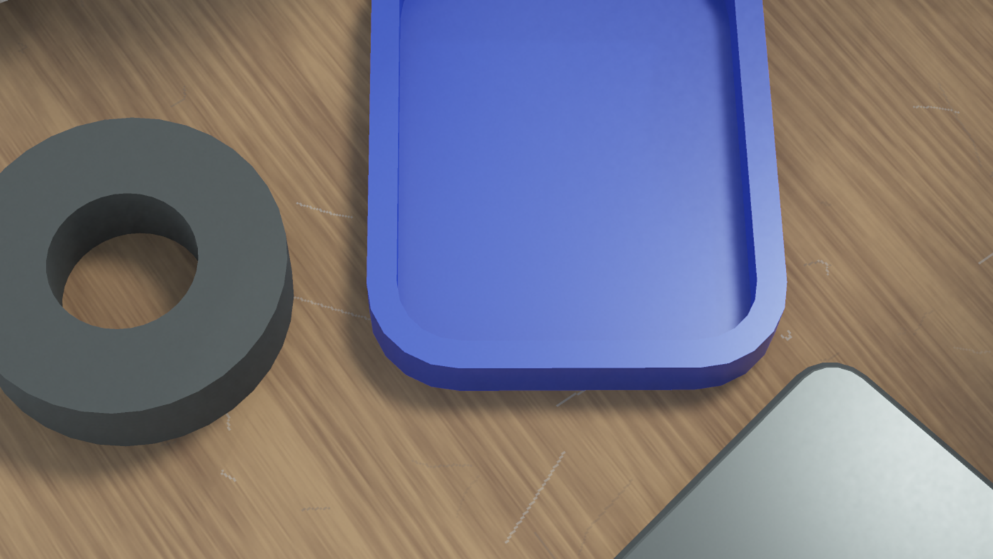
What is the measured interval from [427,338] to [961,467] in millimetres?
115

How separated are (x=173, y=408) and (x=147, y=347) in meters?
0.01

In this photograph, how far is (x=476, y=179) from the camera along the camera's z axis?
1.418 feet

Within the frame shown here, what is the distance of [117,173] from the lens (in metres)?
0.41

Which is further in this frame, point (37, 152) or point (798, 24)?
point (798, 24)

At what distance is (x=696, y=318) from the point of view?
419 mm

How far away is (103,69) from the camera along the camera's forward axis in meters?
0.45

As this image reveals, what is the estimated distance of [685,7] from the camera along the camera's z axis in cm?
45.4

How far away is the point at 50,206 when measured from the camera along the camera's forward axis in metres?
0.41

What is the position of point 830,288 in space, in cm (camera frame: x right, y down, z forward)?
(7.4, 0.2, 42.6)

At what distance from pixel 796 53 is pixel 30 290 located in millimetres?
185

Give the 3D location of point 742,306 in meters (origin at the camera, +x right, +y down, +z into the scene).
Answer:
(0.054, 0.006, 0.420)

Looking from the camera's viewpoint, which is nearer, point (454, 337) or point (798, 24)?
point (454, 337)

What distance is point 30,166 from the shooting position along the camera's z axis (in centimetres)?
41.3

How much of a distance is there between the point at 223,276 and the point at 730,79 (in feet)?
0.42

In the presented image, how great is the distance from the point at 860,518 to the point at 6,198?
0.633 feet

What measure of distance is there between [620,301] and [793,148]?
0.191 feet

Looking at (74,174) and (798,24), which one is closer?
(74,174)

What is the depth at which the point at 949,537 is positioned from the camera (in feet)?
1.29

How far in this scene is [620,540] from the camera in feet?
1.31

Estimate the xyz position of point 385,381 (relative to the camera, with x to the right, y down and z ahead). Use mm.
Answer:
(-24, 22, 414)
